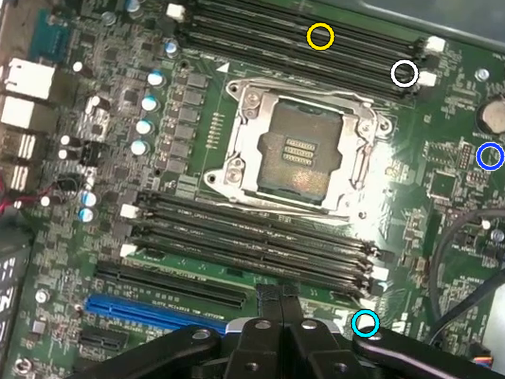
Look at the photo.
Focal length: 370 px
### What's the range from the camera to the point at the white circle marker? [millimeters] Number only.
223

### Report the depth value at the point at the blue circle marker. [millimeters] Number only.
229

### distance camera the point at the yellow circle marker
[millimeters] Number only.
222

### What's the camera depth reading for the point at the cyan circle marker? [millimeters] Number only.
233

